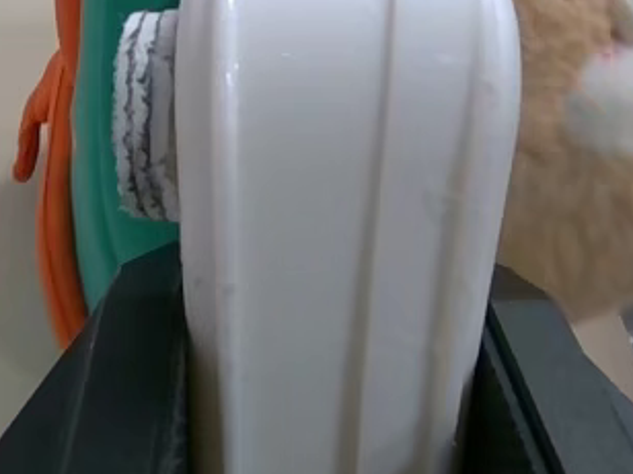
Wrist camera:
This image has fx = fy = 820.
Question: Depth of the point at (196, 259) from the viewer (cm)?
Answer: 6.7 centimeters.

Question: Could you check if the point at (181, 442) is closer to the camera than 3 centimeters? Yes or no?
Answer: No.

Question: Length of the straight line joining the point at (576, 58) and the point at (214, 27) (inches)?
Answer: 3.1 inches.

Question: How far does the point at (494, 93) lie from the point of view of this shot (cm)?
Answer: 6.5 centimeters.

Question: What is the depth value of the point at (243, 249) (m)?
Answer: 0.065 meters.

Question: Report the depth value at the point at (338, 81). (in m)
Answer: 0.064 meters.

